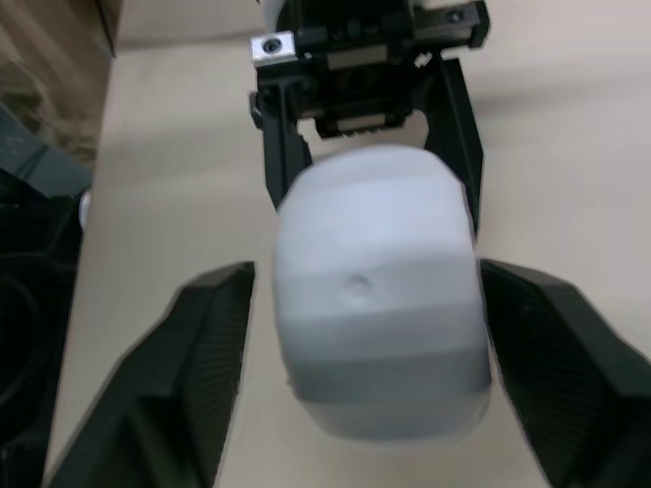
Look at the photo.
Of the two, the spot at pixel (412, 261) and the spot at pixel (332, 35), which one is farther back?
The spot at pixel (332, 35)
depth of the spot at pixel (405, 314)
7.1 cm
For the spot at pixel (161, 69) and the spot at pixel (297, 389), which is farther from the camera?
The spot at pixel (161, 69)
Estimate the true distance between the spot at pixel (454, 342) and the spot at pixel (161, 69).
24.2 cm
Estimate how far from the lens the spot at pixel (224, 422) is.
7.9 cm
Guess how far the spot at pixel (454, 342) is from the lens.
7.2 cm
